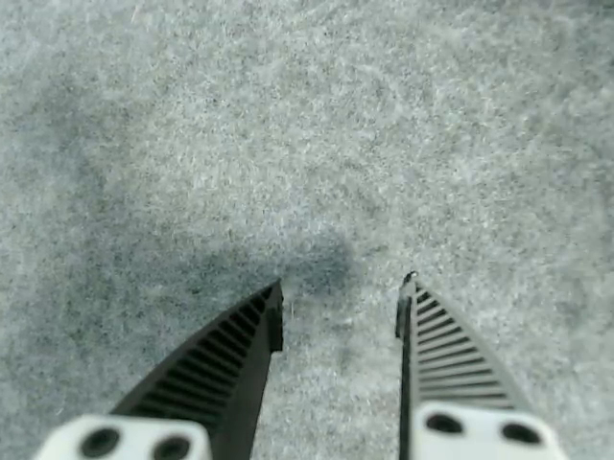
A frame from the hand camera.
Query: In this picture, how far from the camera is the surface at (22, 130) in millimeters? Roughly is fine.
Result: The surface at (22, 130) sits about 179 mm away.
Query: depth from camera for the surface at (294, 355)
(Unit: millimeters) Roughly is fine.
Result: I'd estimate 153 mm.
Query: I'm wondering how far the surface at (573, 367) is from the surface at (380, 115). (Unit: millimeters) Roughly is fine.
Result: They're about 102 mm apart.
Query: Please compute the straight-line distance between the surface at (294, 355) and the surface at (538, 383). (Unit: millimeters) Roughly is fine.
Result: The distance is about 79 mm.
